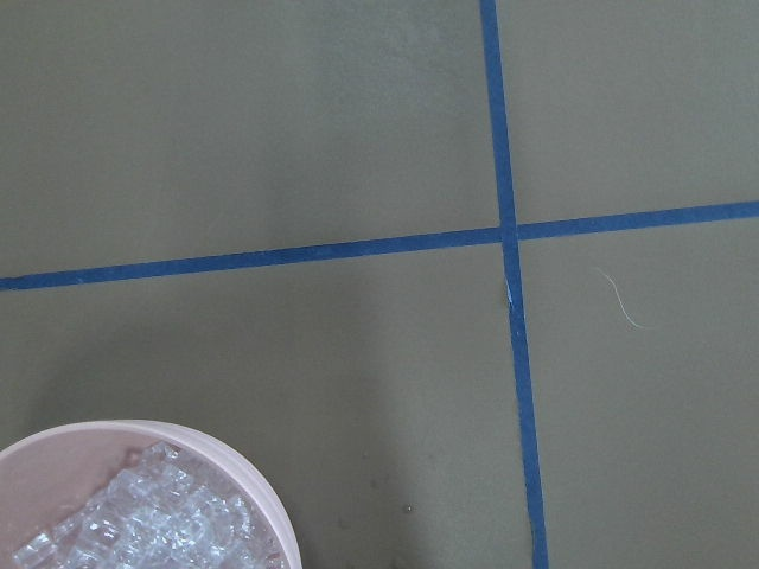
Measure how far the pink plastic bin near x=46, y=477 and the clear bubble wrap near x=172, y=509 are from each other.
approx 3.0 in
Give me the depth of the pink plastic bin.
12.6 in from the camera.
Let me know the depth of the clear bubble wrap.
It's 12.7 in away.
